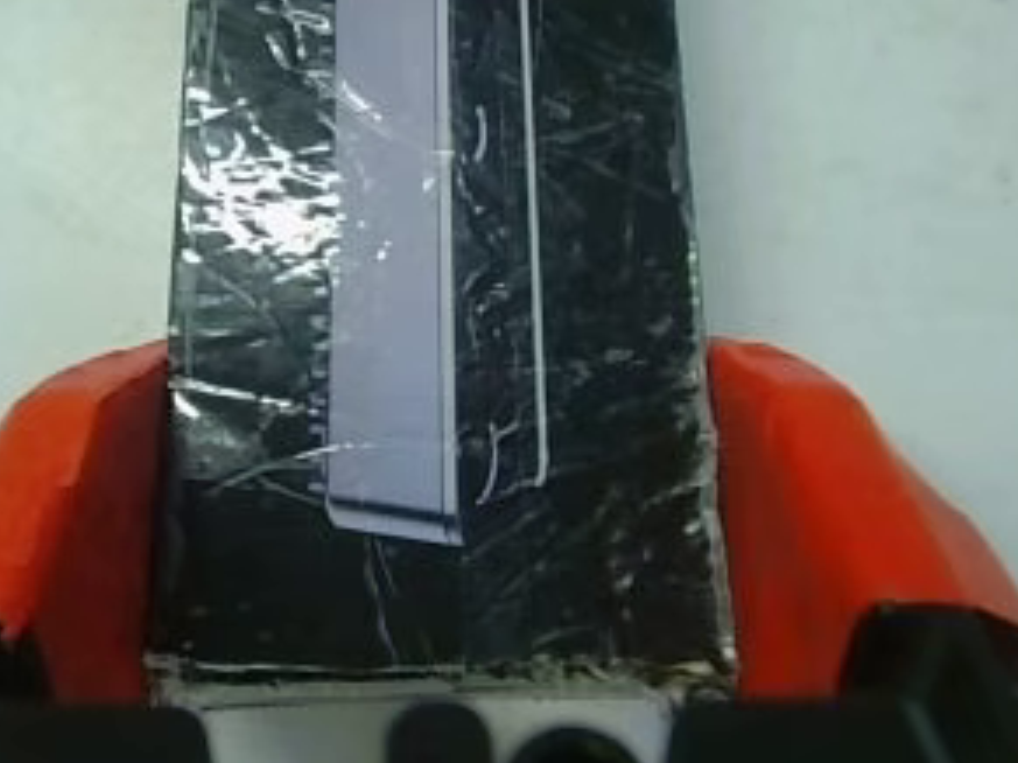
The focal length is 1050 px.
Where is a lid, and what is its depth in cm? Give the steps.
Location: (439, 120)
Edge pixels: (181, 220), (691, 205)
Span in the image = sqrt((691 - 181)**2 + (220 - 205)**2) = 510 px
Real span ~ 5.6 cm
Depth = focal length * real span / span in the image = 1050 * 5.6 / 510 = 11.5 cm
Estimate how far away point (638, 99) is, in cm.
11.8
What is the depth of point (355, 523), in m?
0.11
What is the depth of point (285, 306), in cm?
11.3
